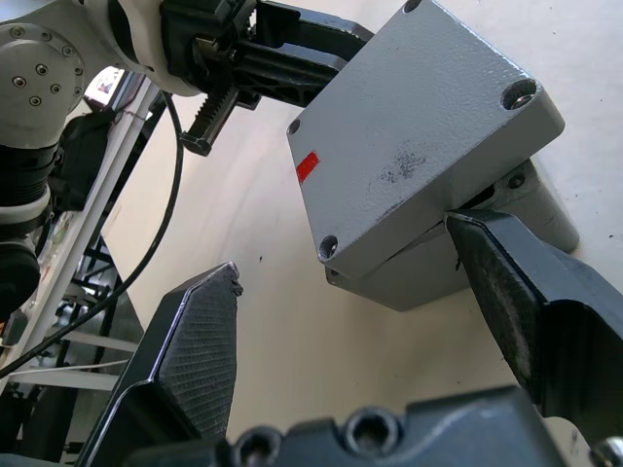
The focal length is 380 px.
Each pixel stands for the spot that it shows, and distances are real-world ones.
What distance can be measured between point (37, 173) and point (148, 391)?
0.201 meters

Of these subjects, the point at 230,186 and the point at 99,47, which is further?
the point at 230,186

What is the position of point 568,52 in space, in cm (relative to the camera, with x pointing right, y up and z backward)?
(10.2, 7.1, -15.1)

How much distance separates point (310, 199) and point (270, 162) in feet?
0.535

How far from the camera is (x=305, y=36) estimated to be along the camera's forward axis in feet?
0.514

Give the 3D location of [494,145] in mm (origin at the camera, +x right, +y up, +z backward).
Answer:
(42, 20, -88)

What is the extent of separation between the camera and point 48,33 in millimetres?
166

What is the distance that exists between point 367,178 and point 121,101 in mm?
1053

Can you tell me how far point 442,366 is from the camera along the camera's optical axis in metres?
0.130

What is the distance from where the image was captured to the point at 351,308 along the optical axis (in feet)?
0.550

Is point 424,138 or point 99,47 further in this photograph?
point 99,47

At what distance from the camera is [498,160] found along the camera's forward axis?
0.299 ft

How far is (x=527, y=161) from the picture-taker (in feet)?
0.309

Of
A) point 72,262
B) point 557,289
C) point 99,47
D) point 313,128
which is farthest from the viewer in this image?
point 72,262

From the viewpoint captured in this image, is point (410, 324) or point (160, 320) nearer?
point (160, 320)

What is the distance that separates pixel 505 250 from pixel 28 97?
0.210 metres

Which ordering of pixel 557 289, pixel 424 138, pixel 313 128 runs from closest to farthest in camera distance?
pixel 557 289 < pixel 424 138 < pixel 313 128

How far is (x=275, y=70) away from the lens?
156mm

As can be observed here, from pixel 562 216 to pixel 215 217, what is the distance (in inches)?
9.43

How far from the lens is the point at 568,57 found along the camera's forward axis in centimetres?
15.0

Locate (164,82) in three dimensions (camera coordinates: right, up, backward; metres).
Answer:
(-0.072, 0.071, -0.182)

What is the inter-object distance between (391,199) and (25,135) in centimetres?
19.0

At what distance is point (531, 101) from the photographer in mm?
81
